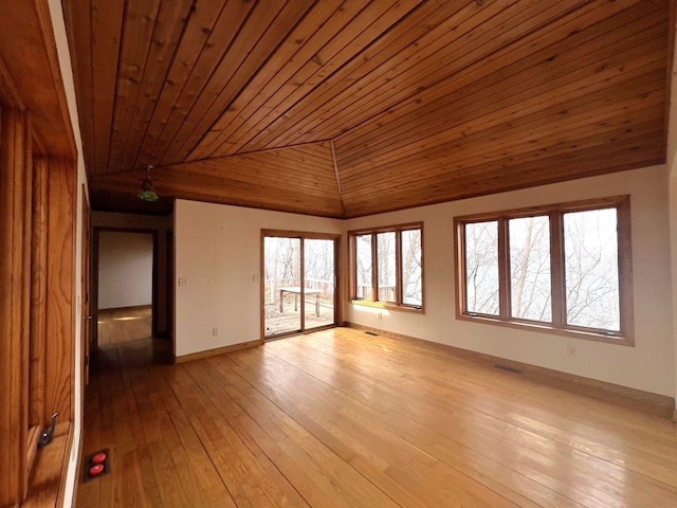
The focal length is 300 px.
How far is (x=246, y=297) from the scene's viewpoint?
16.2 ft

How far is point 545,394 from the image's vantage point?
3166mm

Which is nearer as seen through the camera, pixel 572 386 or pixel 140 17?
pixel 140 17

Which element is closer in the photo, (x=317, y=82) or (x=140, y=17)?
(x=140, y=17)

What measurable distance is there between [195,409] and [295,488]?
1500 millimetres

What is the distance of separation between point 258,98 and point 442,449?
298cm

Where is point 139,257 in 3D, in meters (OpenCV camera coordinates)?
(-5.94, 0.11, 8.86)

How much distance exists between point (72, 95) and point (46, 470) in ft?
5.48

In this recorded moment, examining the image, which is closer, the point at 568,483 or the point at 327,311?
the point at 568,483

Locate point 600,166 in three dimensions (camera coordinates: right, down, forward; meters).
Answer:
(2.79, -0.93, 3.16)

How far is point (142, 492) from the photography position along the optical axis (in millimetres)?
1873

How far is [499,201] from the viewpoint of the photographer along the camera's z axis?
4051 millimetres

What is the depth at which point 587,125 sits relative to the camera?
107 inches

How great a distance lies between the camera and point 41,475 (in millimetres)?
1123

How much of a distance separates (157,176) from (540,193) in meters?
4.76

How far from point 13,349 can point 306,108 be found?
7.77ft

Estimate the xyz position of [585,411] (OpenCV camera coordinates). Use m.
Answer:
(2.34, 1.49, 2.82)

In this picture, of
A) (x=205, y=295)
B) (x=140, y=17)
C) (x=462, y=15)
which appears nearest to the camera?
(x=140, y=17)

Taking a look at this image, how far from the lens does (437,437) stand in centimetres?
241

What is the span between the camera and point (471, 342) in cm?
432

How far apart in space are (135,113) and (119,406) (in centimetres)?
273

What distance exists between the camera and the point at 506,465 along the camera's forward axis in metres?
2.09

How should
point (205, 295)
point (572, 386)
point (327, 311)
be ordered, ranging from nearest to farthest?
point (572, 386) → point (205, 295) → point (327, 311)
